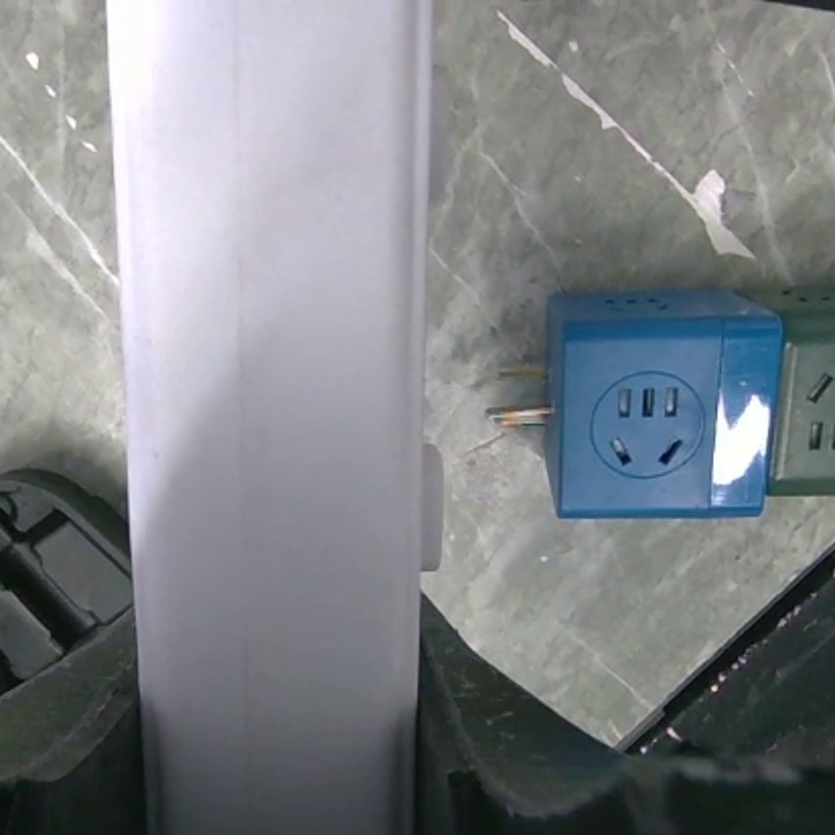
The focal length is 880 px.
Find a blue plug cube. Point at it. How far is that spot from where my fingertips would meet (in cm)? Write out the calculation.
Where the fingertips would meet: pixel (302, 595), depth ~ 14.9 cm
Blue plug cube: pixel (665, 355), depth ~ 24.0 cm
Forward = object depth - fingertip depth = 24.0 - 14.9 = 9.1 cm
Right of the fingertips ~ 9.6 cm
Down from the fingertips ~ -5.5 cm
Distance = sqrt(forward**2 + right**2 + down**2) = sqrt(9.1**2 + 9.6**2 + (-5.5)**2) = 14.3 cm
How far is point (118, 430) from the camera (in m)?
0.312
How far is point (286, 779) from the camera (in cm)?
9.0
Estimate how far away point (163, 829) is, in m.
0.092
